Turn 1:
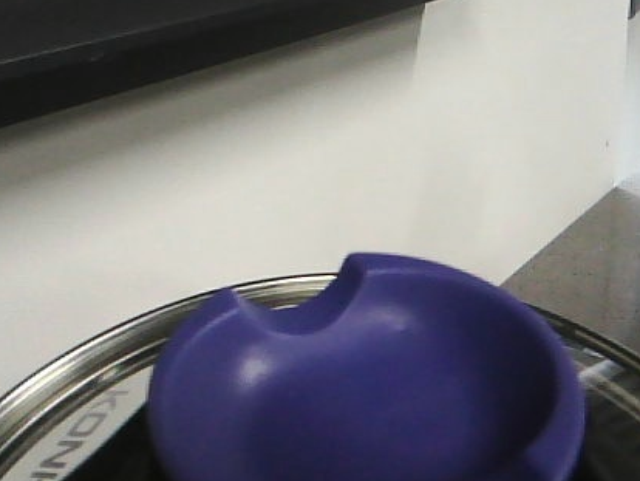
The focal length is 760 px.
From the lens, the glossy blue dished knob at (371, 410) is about 4.6 inches away.
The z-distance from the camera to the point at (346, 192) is 20.1 inches.
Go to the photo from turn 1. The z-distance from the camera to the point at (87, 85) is 11.0 inches.
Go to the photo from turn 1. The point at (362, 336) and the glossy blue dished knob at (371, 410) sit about 0.6 inches from each other.
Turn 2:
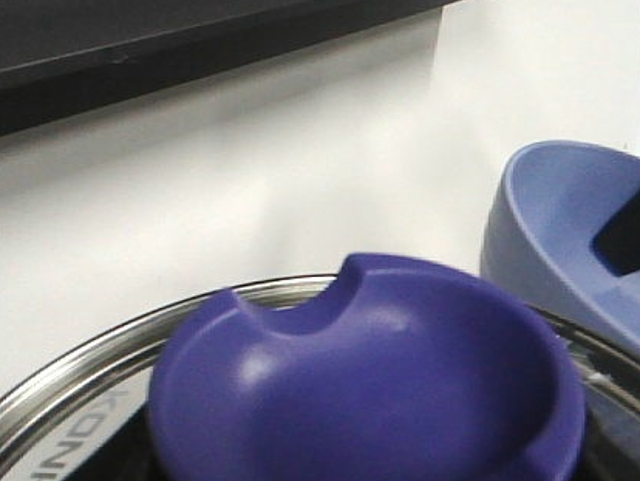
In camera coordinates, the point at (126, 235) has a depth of 14.8 inches.
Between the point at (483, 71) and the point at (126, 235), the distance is 12.9 inches.
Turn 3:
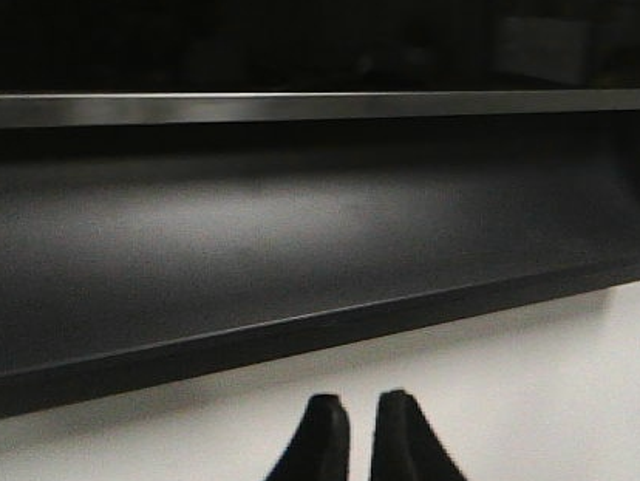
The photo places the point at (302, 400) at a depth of 18.2 inches.
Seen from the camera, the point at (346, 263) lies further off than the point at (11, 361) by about 3.5 inches.
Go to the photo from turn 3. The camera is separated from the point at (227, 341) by 13.9 inches.
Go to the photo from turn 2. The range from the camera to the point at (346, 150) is 19.2 inches.
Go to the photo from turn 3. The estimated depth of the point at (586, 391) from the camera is 23.5 inches.
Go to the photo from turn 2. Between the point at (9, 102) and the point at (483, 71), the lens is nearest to the point at (9, 102).
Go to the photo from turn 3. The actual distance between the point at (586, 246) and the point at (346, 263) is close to 7.0 inches.
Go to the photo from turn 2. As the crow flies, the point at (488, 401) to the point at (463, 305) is 0.7 inches.
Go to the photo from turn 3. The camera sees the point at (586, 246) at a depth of 19.0 inches.
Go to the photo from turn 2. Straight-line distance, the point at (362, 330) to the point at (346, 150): 14.6 inches.
